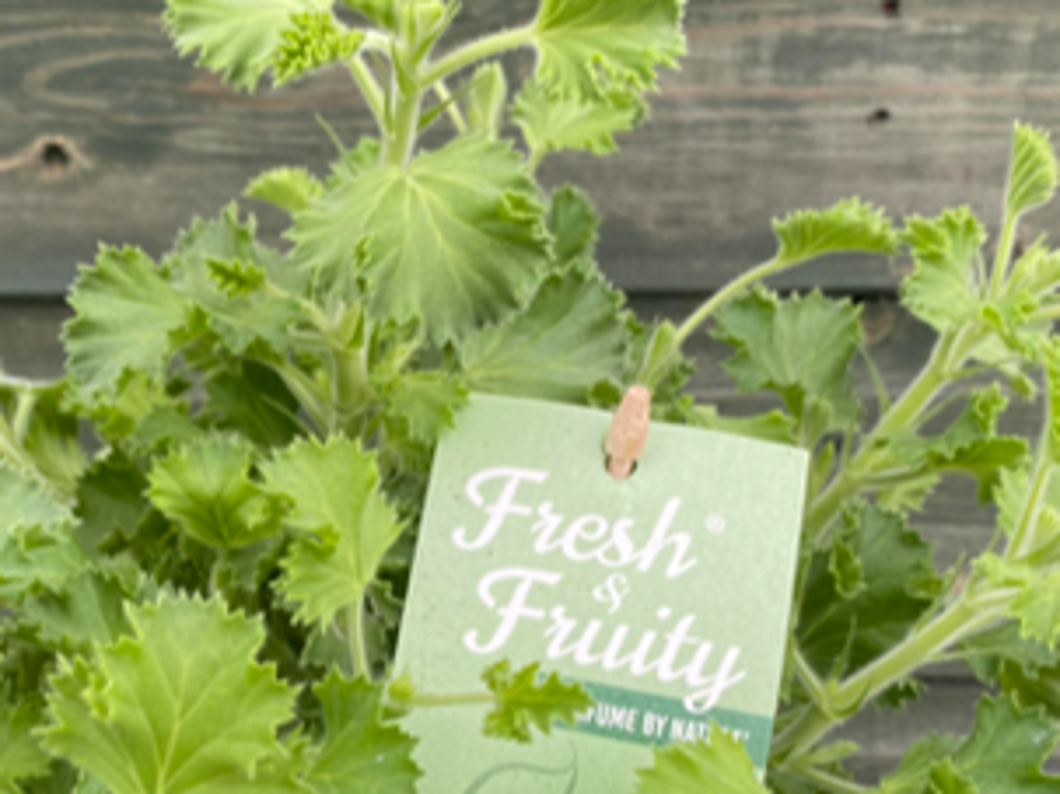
measured depth of the plant label tag at pixel <564, 792>: 47 cm
nearest to cam (the point at <806, 372>|the point at <134, 22>): the point at <806, 372>
far object the point at <1012, 103> vs the point at <169, 785>: the point at <1012, 103>
the plant stem at pixel <890, 669> camera depth: 48 cm
3D dist the plant label tag at pixel <564, 792> to the plant stem at pixel <890, 669>: 9 cm
the point at <134, 22> → the point at <169, 785> length: 39 cm
